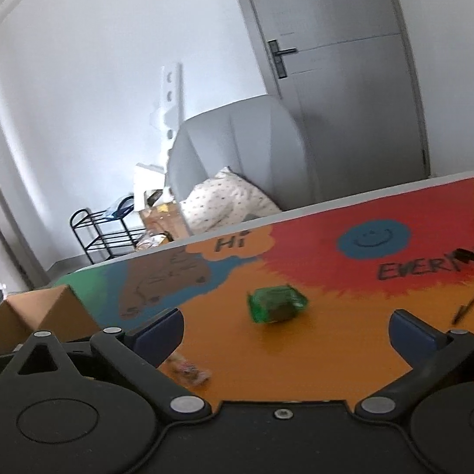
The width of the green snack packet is 3.5 centimeters.
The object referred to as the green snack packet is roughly 5.8 centimeters long.
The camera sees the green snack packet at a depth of 31.0 centimeters.
